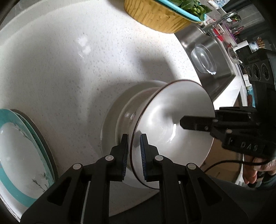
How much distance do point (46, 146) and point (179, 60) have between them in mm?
336

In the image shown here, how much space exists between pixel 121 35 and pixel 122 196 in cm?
34.1

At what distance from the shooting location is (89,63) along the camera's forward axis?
0.520ft

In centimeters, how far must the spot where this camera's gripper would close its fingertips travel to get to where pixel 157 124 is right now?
4.7

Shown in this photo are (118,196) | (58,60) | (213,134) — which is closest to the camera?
(213,134)

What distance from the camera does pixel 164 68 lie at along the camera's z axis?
0.208 m

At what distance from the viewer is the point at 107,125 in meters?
0.141

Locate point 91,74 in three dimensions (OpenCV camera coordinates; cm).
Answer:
(-7.2, -6.1, 15.9)

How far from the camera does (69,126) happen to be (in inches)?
5.66

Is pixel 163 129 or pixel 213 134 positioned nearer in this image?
pixel 213 134

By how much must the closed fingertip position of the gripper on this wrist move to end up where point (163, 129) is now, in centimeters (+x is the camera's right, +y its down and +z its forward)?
(4.5, -0.8, 2.9)

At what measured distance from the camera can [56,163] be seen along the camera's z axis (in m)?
0.128

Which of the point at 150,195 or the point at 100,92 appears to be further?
the point at 150,195

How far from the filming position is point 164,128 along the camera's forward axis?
0.159 m

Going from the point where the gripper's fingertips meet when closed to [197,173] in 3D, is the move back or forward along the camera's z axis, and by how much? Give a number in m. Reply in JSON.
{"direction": "back", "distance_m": 0.077}

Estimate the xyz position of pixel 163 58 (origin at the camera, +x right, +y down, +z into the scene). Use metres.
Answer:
(0.065, -0.118, 0.211)

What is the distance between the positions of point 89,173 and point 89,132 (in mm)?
103

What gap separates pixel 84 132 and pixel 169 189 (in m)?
0.146

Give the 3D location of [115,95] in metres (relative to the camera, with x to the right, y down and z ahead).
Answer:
(-0.032, -0.027, 0.170)

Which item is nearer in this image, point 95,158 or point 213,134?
point 213,134

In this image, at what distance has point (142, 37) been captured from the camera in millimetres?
199

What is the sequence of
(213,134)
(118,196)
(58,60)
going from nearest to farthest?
(213,134) → (58,60) → (118,196)

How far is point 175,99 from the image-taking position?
5.70 inches

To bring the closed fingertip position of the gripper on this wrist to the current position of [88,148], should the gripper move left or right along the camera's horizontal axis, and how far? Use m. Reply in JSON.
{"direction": "left", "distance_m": 0.075}

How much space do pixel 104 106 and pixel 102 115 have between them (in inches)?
0.58

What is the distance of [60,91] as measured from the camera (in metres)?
0.139

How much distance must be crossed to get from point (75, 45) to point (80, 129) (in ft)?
0.514
